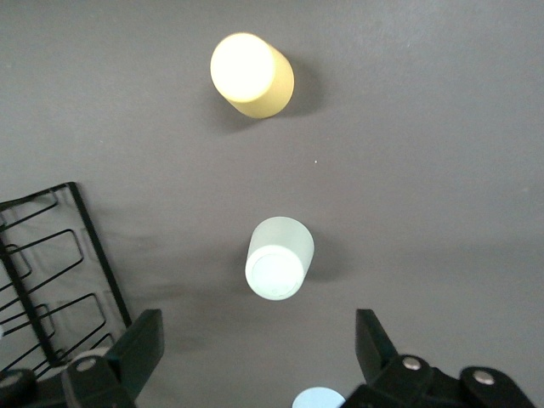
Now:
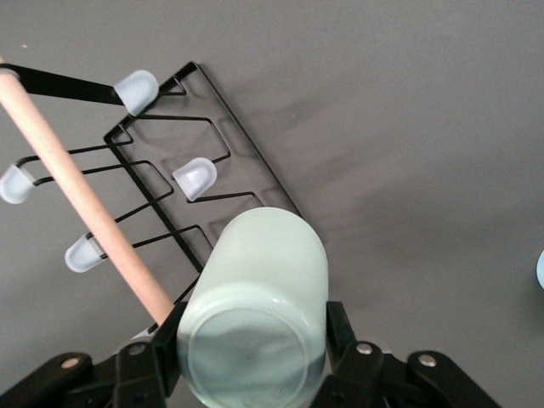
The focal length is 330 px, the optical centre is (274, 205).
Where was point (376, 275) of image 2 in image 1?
[176, 375]
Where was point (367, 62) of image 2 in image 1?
[200, 225]
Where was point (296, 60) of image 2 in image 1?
[148, 206]
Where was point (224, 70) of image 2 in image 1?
[93, 194]
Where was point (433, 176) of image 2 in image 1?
[231, 319]
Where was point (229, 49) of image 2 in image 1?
[99, 180]
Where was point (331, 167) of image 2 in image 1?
[159, 289]
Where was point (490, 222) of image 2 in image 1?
[264, 363]
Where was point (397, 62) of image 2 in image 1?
[222, 233]
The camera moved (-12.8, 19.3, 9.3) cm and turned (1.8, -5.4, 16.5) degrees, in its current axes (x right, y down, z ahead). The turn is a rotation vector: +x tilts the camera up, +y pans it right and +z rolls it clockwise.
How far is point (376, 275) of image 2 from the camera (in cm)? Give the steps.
Match in image 1: (176, 375)
Lens distortion: small
Corrected for the turn = (176, 375) rotated by (-1.8, 5.4, -16.5) degrees = (261, 402)
Disparity in y = 402 - 275 = 127 px
Pixels from centre = 402 - 205 = 197 px
Depth = (focal length · move down - pixels from centre · move ahead) / disparity = (330 · 19.3 - 197 · 9.3) / 127 = (6369 - 1832.1) / 127 = 4536.9 / 127 = 35.7 cm
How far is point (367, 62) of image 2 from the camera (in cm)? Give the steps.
Match in image 1: (200, 225)
Lens distortion: small
Corrected for the turn = (200, 225) rotated by (-1.8, 5.4, -16.5) degrees = (242, 250)
Disparity in y = 250 - 62 = 188 px
Pixels from centre = 250 - 205 = 45 px
Depth = (focal length · move down - pixels from centre · move ahead) / disparity = (330 · 19.3 - 45 · 9.3) / 188 = (6369 - 418.5) / 188 = 5950.5 / 188 = 31.7 cm
